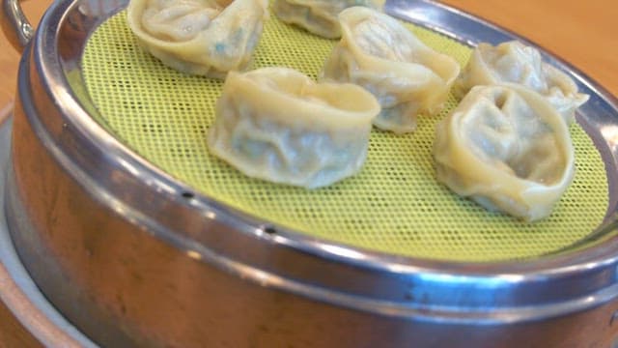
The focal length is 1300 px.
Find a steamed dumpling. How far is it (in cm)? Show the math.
Pixel: (292, 128)
Edge pixels: (216, 120), (369, 133)
Size in the image = sqrt((369 - 216)**2 + (133 - 120)**2) = 154 px
True size ~ 5.0 cm
Depth = focal length * true size / size in the image = 1300 * 5.0 / 154 = 42.2 cm
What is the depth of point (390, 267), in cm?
39.3
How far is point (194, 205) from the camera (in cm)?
39.3
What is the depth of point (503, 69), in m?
0.507
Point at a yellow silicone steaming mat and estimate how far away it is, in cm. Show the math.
Pixel: (346, 205)
Edge pixels: (87, 85), (589, 232)
Size in the image = sqrt((589 - 87)**2 + (232 - 85)**2) = 523 px
True size ~ 17.6 cm
Depth = focal length * true size / size in the image = 1300 * 17.6 / 523 = 43.7 cm
